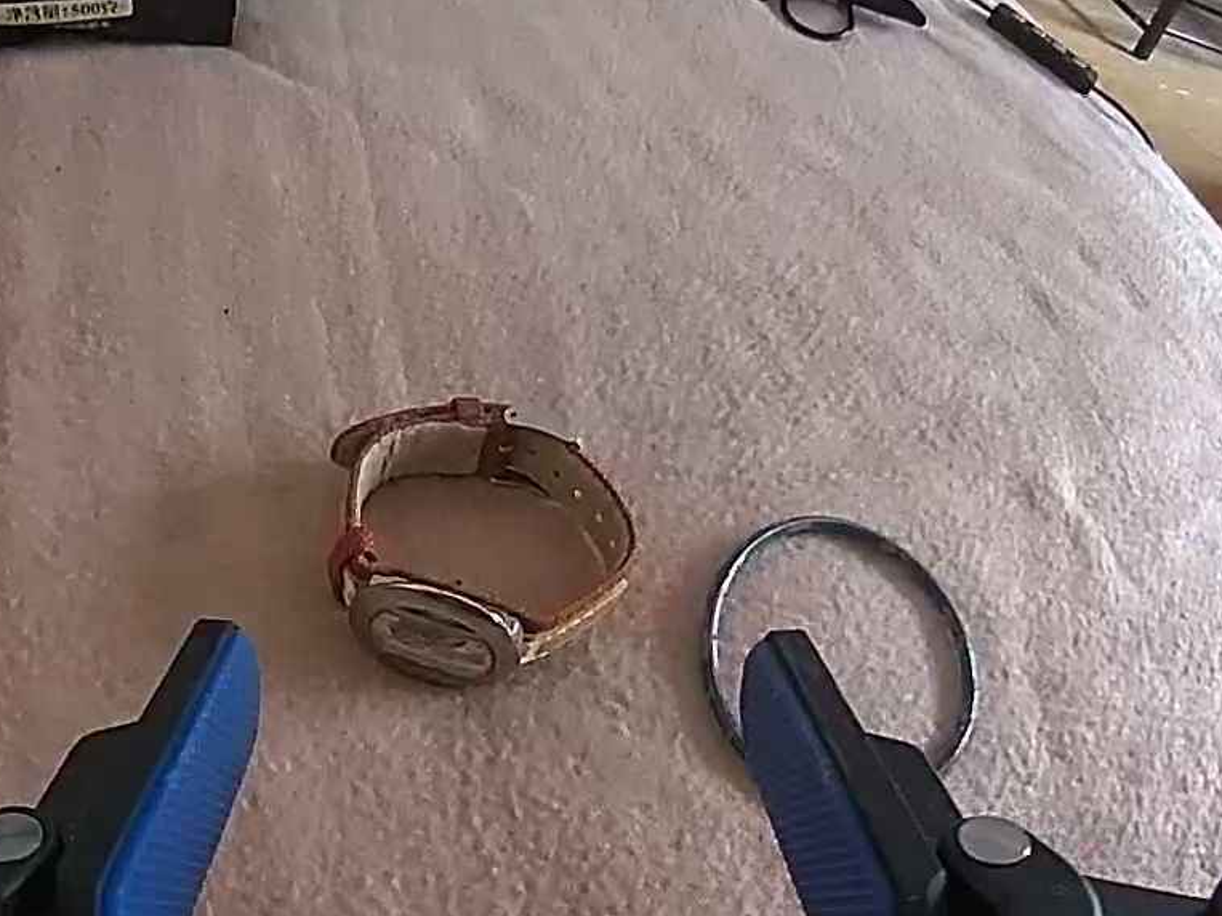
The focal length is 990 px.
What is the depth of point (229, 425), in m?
0.212
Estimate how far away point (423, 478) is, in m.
0.212
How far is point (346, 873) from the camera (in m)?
0.156
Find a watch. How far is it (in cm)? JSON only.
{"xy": [430, 628], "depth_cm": 17.7}
